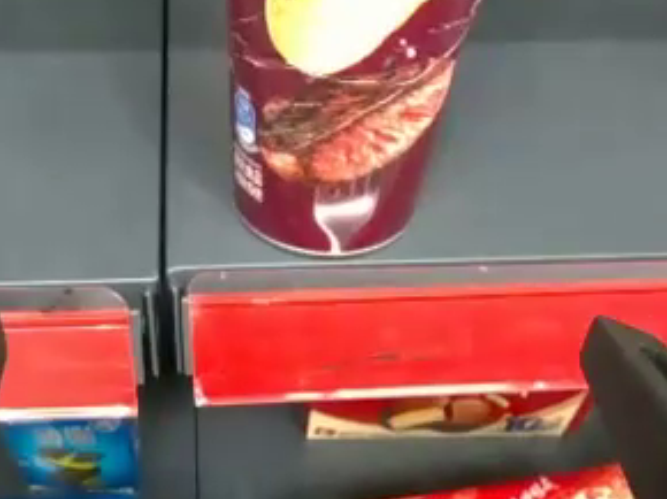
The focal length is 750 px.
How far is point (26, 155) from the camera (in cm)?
29.8
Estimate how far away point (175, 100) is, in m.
0.32
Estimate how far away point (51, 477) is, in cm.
63.1
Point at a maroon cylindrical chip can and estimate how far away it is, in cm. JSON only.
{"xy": [348, 14], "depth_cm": 20.2}
